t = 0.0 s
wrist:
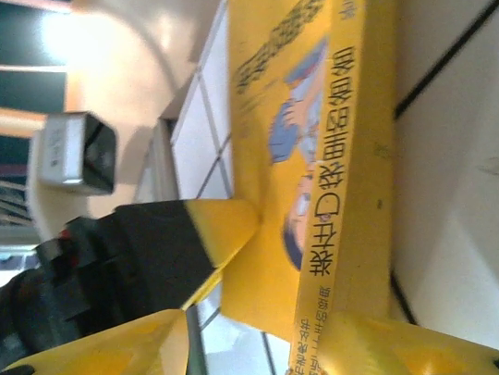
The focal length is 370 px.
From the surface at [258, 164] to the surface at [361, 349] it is 13.4 cm.
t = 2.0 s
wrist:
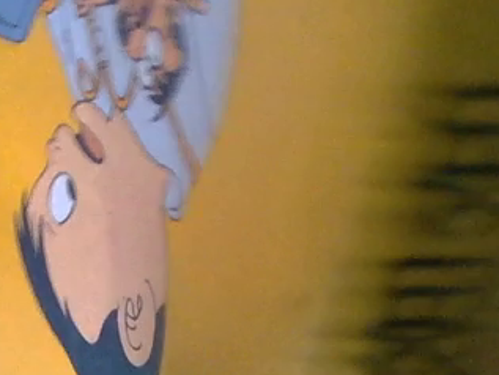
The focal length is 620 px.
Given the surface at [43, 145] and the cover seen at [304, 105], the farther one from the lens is the surface at [43, 145].
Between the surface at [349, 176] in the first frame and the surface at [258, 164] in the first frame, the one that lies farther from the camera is the surface at [258, 164] in the first frame.
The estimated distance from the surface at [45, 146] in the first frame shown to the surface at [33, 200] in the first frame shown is 3.1 cm.
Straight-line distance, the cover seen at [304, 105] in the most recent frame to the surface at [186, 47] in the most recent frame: 1.6 cm.
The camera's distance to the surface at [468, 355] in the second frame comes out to 6.8 cm.
